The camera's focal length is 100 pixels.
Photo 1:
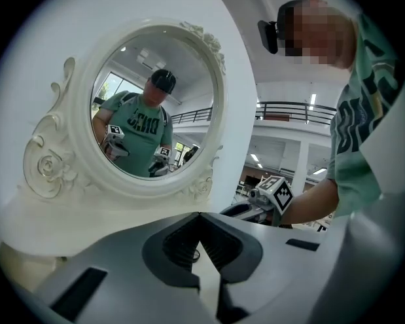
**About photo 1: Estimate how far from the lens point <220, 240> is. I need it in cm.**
around 6.6 cm

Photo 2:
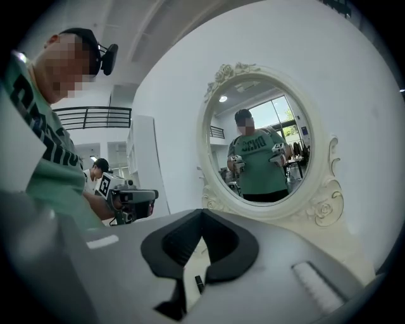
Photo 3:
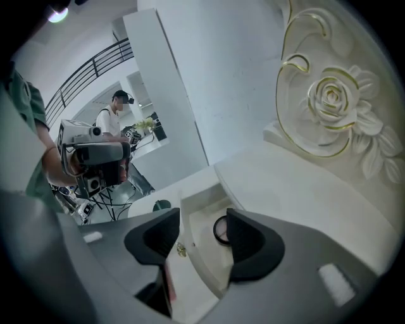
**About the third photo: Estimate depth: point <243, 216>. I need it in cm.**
around 7.9 cm

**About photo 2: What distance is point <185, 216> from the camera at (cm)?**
around 9.2 cm

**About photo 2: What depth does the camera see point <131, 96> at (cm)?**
around 278.0 cm

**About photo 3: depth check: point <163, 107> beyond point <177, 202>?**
yes

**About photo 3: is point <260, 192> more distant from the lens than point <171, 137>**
no

